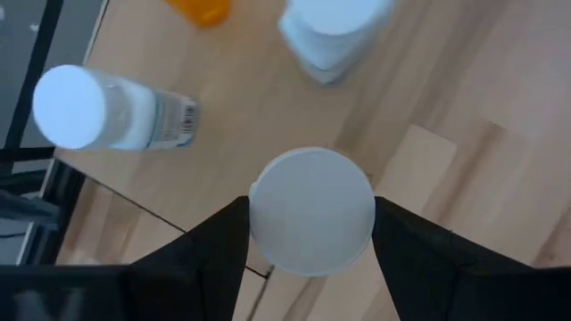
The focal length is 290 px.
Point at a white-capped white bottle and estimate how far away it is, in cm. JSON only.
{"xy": [100, 111], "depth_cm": 12.9}
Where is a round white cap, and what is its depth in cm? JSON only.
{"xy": [312, 199], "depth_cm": 10.0}
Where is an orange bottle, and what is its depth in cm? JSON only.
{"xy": [207, 12], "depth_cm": 18.5}
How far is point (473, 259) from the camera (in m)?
0.062
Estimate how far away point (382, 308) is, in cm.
25.0
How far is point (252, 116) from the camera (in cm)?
20.5
